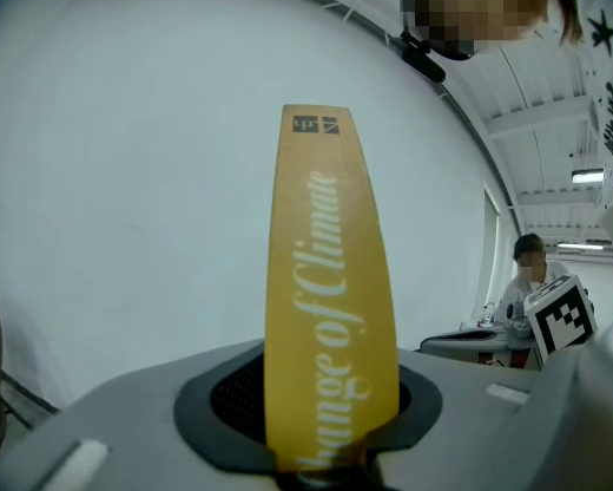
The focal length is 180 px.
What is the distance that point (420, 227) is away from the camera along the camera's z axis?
0.851 meters

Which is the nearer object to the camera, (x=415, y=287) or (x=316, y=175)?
(x=316, y=175)

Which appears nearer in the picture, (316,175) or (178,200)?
(316,175)

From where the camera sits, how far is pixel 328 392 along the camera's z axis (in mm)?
56

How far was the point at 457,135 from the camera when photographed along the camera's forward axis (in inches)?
44.64

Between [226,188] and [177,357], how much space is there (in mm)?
550

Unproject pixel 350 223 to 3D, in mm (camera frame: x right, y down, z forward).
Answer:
(21, -11, 84)

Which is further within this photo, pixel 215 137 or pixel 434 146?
pixel 434 146

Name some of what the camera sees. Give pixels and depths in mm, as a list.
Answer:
- book (328, 274): 74 mm

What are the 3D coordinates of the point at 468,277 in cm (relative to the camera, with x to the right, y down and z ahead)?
(136.6, 26.2, 116.7)

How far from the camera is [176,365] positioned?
63 mm

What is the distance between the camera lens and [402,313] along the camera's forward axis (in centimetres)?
80.6

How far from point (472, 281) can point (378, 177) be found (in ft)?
4.534

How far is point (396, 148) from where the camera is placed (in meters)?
0.789

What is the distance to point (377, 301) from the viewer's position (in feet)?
0.230

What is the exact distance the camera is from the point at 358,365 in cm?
6.0

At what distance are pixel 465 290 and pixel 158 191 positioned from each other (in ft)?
6.418

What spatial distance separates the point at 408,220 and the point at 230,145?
83.2cm
